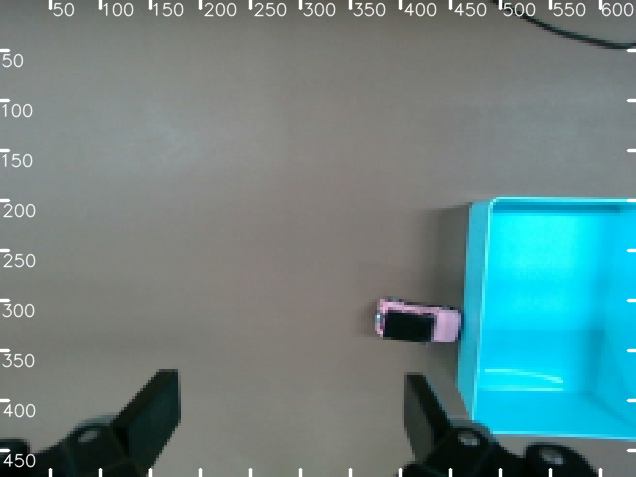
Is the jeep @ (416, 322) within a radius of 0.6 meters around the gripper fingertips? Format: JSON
{"answer": true}
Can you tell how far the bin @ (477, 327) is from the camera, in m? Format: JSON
{"answer_m": 0.519}
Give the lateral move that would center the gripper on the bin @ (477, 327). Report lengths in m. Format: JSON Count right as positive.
{"right_m": 0.227}
